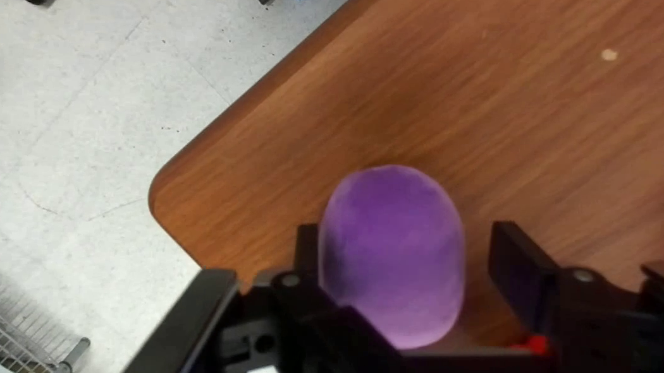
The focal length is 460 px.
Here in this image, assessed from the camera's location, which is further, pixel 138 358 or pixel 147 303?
pixel 147 303

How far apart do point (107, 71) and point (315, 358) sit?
93.2 cm

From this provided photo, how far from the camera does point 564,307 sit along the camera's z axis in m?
0.106

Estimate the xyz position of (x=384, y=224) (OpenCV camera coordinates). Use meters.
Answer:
(0.017, 0.013, 0.150)

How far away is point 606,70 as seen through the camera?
0.584ft

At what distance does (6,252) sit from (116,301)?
25.4 cm

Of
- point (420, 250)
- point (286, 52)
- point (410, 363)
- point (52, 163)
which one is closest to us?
point (410, 363)

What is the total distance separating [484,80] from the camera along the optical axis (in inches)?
7.11

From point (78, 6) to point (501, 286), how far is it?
0.942 metres

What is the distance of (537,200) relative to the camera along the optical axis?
0.195 m

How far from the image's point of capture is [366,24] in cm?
17.4

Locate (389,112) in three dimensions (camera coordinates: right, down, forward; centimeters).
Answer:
(2.3, -2.9, 18.5)

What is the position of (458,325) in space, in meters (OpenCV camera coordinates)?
(0.059, 0.065, 0.214)

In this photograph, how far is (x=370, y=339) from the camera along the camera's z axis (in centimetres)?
9.1

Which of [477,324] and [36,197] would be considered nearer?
[477,324]

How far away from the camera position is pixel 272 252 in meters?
0.203

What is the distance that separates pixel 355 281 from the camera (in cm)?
14.8

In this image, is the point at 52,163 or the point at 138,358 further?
the point at 52,163

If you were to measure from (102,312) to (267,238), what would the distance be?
0.995 meters

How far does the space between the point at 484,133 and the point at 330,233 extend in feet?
0.254

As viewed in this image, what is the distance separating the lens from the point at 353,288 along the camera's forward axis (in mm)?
149

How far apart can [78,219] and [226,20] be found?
1.708 feet

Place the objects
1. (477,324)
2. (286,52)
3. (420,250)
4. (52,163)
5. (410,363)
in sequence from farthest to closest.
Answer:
(52,163) → (286,52) → (477,324) → (420,250) → (410,363)
